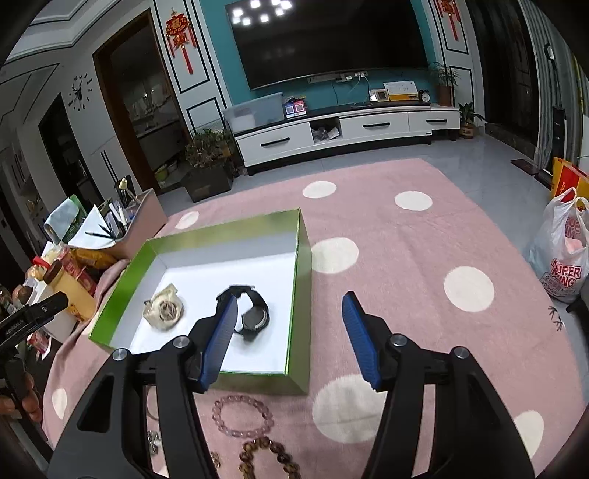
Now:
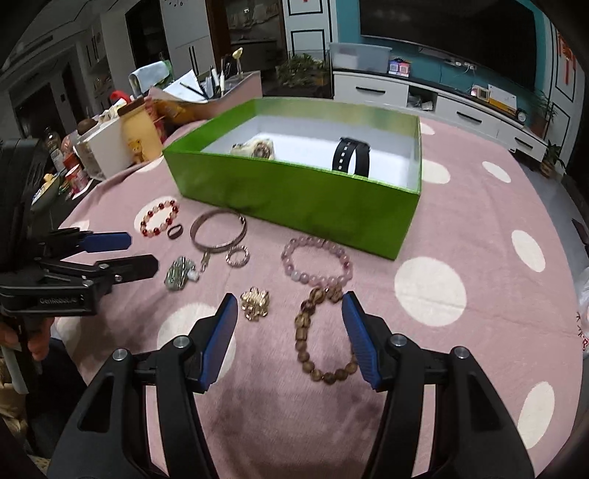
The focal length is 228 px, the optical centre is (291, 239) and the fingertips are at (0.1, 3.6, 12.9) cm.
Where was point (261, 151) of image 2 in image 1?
[168, 308]
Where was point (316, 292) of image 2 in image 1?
[246, 446]
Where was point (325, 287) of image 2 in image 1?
[252, 439]
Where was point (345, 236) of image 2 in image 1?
[259, 387]
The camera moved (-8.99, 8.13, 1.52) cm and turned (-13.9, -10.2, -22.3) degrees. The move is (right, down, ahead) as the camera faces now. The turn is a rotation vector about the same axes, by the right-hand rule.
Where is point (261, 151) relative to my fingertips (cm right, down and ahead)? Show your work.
Match in image 1: (168, 308)
Lens distortion: too large to triangulate
Estimated depth ~ 28.5 cm
Right of the camera ~ -3.9 cm
Down from the camera ~ -11.6 cm
Offset = (right, down, depth) - fingertips = (-3.9, -11.6, 28.5) - (0.1, 3.6, 12.9) = (-4.0, -15.2, 15.6) cm
Between the fingers? no
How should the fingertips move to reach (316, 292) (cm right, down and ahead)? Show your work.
Match in image 1: (246, 446)
Lens distortion: too large to triangulate
Estimated depth ~ 16.5 cm
Right of the camera ~ 1.9 cm
Down from the camera ~ 4.0 cm
Offset = (right, down, depth) - fingertips = (1.9, 4.0, 16.5) - (0.1, 3.6, 12.9) = (1.8, 0.4, 3.6) cm
Between the fingers? no
